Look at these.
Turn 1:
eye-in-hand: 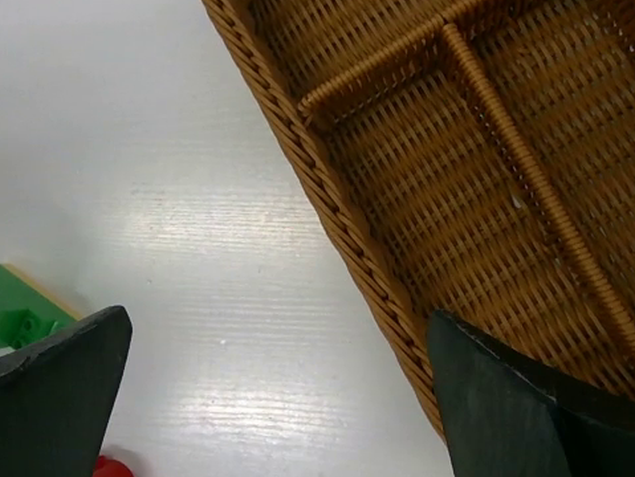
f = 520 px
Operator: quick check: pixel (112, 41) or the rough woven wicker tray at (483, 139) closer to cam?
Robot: the rough woven wicker tray at (483, 139)
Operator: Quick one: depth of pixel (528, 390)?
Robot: approximately 8.8 cm
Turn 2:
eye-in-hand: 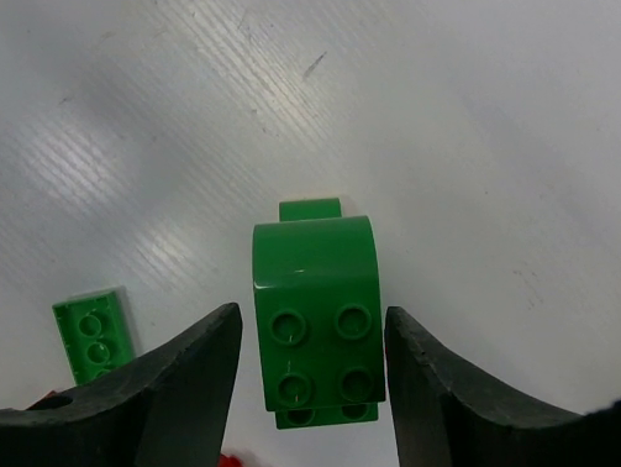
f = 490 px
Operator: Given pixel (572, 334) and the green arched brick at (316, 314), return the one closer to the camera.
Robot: the green arched brick at (316, 314)
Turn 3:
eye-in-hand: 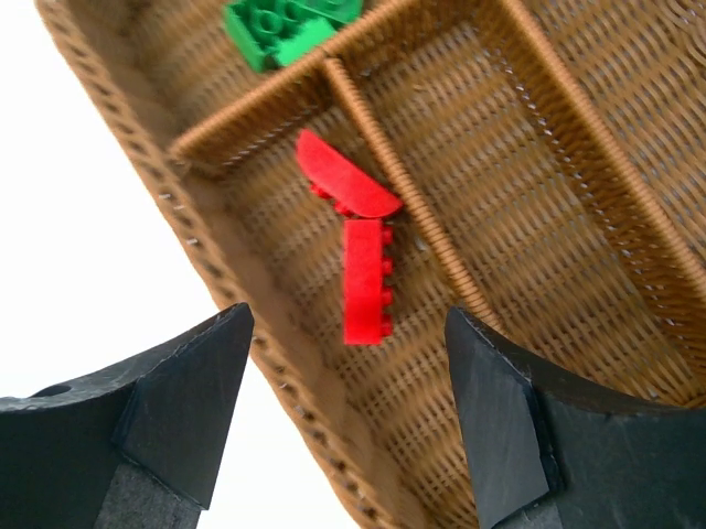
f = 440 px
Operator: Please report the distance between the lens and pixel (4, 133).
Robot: approximately 26.9 cm
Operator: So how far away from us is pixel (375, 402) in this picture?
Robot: approximately 25.2 cm
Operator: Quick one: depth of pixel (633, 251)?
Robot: approximately 23.1 cm
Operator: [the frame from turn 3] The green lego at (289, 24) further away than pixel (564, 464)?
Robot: yep
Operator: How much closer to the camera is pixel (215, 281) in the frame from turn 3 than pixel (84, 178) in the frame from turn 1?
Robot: 18.2 cm
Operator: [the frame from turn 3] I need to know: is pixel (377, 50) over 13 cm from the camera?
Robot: yep
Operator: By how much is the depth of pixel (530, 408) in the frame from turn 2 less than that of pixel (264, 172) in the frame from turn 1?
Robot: 28.3 cm
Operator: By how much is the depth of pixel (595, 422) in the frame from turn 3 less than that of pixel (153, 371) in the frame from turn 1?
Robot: 31.2 cm
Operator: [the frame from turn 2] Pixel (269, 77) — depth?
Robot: approximately 26.0 cm
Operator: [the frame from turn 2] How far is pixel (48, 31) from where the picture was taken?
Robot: approximately 25.6 cm
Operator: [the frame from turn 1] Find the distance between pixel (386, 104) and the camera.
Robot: approximately 33.0 cm
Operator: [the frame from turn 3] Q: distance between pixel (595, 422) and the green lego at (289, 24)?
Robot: approximately 23.8 cm
